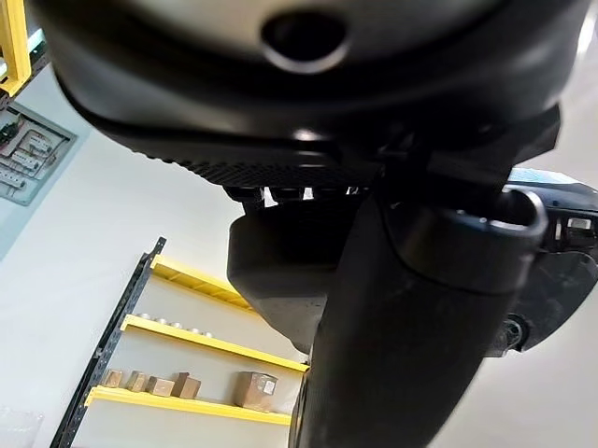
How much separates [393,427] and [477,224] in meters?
0.064

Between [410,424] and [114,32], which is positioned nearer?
[114,32]

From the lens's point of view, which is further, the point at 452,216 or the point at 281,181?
the point at 281,181

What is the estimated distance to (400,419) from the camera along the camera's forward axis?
8.2 cm

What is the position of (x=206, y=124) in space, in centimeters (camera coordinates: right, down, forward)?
(-2.1, -2.3, 5.7)

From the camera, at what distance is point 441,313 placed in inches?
2.55

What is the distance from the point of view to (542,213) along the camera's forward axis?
65 millimetres

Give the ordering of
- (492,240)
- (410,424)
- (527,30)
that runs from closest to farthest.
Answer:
(527,30)
(492,240)
(410,424)

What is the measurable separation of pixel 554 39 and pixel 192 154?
68 mm

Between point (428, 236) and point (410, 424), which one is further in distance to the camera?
point (410, 424)

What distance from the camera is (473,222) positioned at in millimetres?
60

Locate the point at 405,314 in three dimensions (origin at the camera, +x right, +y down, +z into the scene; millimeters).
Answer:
(23, 18, 67)

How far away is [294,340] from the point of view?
0.138 m

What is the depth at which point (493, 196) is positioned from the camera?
63 mm

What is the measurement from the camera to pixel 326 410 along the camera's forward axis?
0.088 meters

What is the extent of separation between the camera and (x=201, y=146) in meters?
0.062

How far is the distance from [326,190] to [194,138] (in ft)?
0.181

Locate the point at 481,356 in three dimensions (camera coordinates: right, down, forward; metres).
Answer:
(0.043, 0.030, 0.071)

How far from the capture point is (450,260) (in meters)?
0.060

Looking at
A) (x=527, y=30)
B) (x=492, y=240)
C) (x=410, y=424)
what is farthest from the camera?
(x=410, y=424)

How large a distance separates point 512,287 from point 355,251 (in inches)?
1.41

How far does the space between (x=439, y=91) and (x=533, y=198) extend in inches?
1.56
